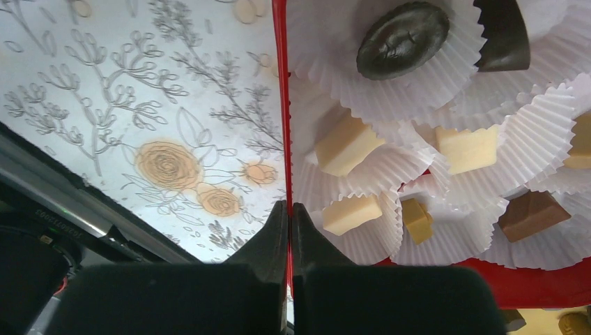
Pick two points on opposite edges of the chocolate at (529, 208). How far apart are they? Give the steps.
True span ~ 2.4 cm
Edge pixels: (523, 195), (539, 231)
Span in the image = sqrt((539 - 523)**2 + (231 - 195)**2) = 39 px
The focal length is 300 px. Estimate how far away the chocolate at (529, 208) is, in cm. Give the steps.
Depth = focal length * true span / span in the image = 300 * 2.4 / 39 = 18.5 cm
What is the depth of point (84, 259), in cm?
23.3
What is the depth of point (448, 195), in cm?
16.6
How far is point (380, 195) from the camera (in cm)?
17.3
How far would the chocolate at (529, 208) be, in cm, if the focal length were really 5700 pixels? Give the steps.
Depth = focal length * true span / span in the image = 5700 * 2.4 / 39 = 350.8 cm
